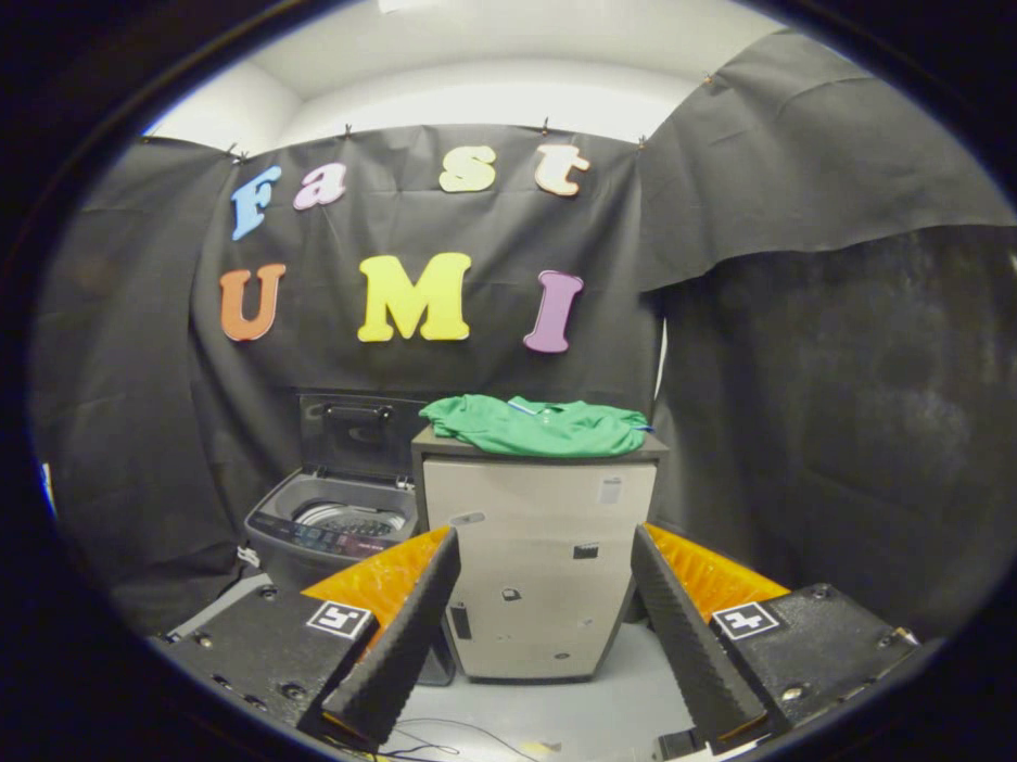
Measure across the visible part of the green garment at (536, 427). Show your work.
Real size: about 35.9 cm
Edge pixels: (428, 418), (643, 436)
Size in pixels = sqrt((643 - 428)^2 + (436 - 418)^2) = 216 px
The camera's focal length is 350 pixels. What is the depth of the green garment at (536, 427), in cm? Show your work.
Distance = focal length * real size / size in pixels = 350 * 35.9 / 216 = 58.2 cm
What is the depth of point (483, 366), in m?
1.08
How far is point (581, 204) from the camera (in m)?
1.02
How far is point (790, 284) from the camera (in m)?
0.55
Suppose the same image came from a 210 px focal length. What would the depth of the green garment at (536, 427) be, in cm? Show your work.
Distance = focal length * real size / size in pixels = 210 * 35.9 / 216 = 34.9 cm
